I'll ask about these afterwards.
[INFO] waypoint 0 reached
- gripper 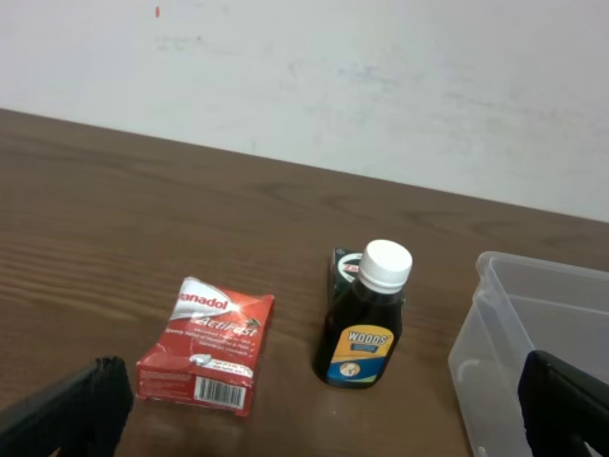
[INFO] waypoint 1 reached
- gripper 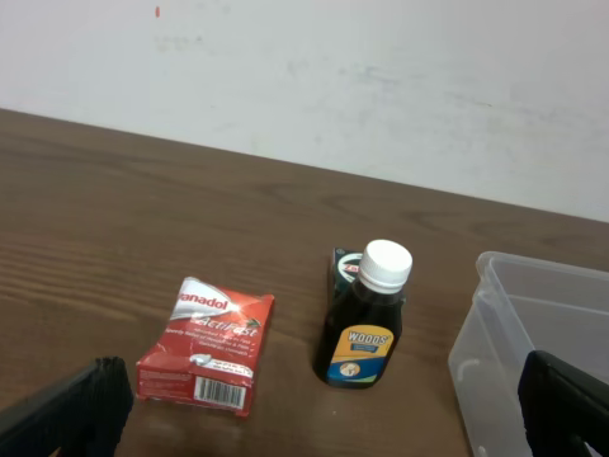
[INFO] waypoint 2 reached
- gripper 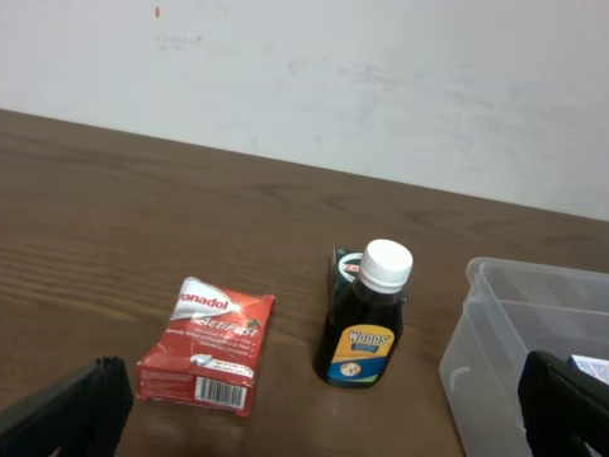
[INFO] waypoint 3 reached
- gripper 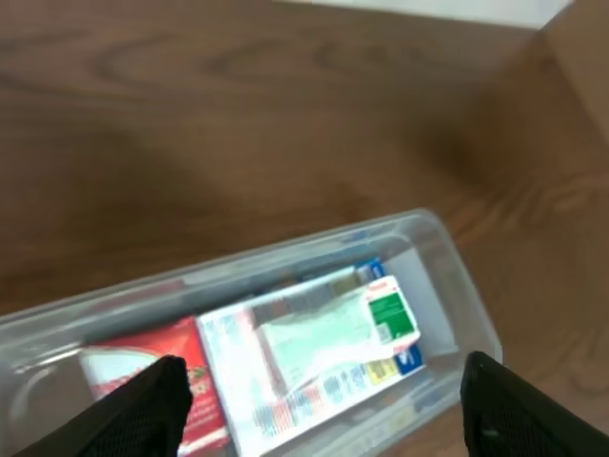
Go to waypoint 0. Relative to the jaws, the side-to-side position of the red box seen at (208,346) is 6.5 cm left.
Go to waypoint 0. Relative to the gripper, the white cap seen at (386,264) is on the right.
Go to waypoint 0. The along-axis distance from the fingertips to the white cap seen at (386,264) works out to 14.0 cm.
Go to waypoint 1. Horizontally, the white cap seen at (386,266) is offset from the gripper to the right.
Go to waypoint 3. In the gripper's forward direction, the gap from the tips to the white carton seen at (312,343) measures 15.2 cm.
